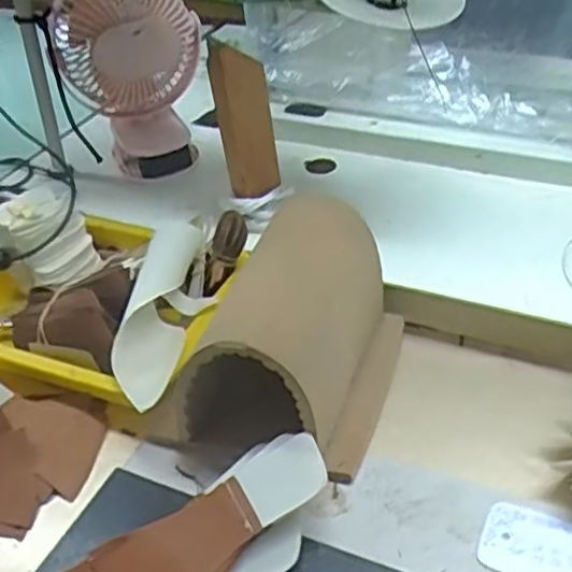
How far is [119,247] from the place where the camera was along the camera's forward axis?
2.410ft

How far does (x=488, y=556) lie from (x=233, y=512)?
0.556 feet

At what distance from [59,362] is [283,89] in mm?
448

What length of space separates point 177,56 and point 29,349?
0.399 metres

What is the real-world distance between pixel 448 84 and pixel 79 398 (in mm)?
519

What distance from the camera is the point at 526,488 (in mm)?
512

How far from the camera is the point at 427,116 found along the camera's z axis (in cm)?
82.4

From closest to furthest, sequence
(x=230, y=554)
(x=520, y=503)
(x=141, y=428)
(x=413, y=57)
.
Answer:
(x=230, y=554)
(x=520, y=503)
(x=141, y=428)
(x=413, y=57)

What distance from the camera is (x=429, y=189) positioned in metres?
0.775

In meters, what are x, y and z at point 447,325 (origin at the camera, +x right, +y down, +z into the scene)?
(0.146, 0.035, 0.656)

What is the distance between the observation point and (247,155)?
715 mm

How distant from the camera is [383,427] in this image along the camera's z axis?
572 millimetres

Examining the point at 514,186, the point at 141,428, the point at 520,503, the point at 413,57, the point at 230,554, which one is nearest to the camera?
the point at 230,554

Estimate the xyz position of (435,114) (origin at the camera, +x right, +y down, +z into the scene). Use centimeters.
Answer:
(16.9, -19.3, 82.2)

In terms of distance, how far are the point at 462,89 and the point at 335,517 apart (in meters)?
0.517

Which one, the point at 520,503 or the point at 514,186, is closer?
the point at 520,503

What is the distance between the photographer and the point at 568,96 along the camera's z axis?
795mm

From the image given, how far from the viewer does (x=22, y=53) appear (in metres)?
0.803

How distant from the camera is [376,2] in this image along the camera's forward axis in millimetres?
613

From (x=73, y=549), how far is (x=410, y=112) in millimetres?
579

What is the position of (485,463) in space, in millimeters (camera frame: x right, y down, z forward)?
(146, 131, 532)

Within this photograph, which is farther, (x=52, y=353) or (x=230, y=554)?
(x=52, y=353)

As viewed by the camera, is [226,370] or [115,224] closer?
[226,370]
